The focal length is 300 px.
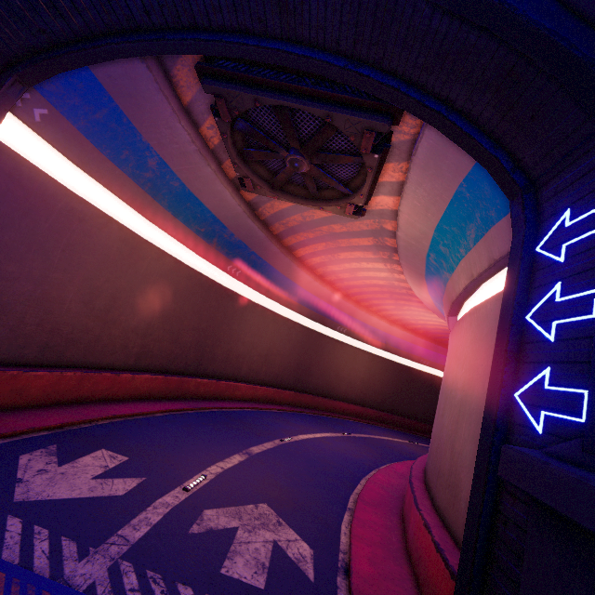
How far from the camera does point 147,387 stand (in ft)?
51.5

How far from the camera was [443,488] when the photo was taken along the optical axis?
862cm

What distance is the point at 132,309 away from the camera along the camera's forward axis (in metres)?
14.5

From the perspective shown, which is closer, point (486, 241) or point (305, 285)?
point (486, 241)

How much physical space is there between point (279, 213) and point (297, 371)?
17316 mm

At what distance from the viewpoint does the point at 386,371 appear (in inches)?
1473

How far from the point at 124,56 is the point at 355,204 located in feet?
27.6

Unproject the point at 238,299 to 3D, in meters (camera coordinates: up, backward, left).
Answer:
(-0.17, -22.16, 4.40)

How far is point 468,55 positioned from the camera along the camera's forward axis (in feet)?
18.6

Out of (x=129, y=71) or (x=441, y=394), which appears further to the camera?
(x=441, y=394)

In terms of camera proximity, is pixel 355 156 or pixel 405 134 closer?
pixel 405 134

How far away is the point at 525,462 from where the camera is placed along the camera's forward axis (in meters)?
3.82

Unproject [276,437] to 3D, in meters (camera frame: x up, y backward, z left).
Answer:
(-7.80, -16.59, 1.17)

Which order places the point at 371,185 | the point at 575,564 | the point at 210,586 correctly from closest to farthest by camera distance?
the point at 575,564, the point at 210,586, the point at 371,185

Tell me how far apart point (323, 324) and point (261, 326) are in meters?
8.30

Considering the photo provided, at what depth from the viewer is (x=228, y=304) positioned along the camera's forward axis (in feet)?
70.1

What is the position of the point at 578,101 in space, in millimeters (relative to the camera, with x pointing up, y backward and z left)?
(3191, -4852, -4586)

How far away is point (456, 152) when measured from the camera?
7.71 m

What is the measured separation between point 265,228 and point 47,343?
11.9m

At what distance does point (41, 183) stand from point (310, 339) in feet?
79.8

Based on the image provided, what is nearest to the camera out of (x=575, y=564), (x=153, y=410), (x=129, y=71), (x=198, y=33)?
(x=575, y=564)

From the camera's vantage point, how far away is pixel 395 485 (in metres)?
14.1

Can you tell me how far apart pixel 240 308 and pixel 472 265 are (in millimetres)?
16451
